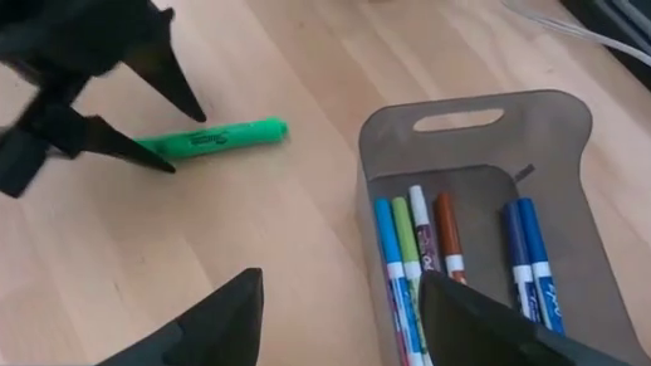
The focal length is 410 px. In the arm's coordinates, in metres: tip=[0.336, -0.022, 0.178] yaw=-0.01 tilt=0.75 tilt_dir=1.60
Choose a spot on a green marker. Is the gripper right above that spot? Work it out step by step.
Green marker: pixel (194, 144)
Going straight down, the gripper lands at: (329, 354)
Gap right in the image: about -0.098 m
Gap up in the image: about 0.146 m
Image right, in the arm's axes = (cos(yaw), sin(yaw)) = (cos(-0.01), sin(-0.01)) = (1.000, -0.010)
Image up, in the arm's axes = (-sin(yaw), cos(yaw)) = (0.010, 1.000)
Move = gap right * image right + gap up * image up = -0.098 * (1.000, -0.010) + 0.146 * (0.010, 1.000) = (-0.097, 0.147) m
New position = tip + move = (0.336, -0.022) + (-0.097, 0.147) = (0.239, 0.125) m
Distance to move = sqrt((-0.097)^2 + 0.147^2) = 0.176 m
Lined up (within 0.02 m)? 0.176 >= 0.02, so no
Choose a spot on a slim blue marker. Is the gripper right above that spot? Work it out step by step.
Slim blue marker: pixel (520, 258)
Going straight down, the gripper lands at: (329, 354)
Gap right in the image: about 0.131 m
Gap up in the image: about 0.062 m
Image right, in the arm's axes = (cos(yaw), sin(yaw)) = (cos(-0.01), sin(-0.01)) = (1.000, -0.010)
Image up, in the arm's axes = (-sin(yaw), cos(yaw)) = (0.010, 1.000)
Move = gap right * image right + gap up * image up = 0.131 * (1.000, -0.010) + 0.062 * (0.010, 1.000) = (0.132, 0.061) m
New position = tip + move = (0.336, -0.022) + (0.132, 0.061) = (0.468, 0.039) m
Distance to move = sqrt(0.132^2 + 0.061^2) = 0.145 m
Lined up (within 0.02 m)? 0.145 >= 0.02, so no
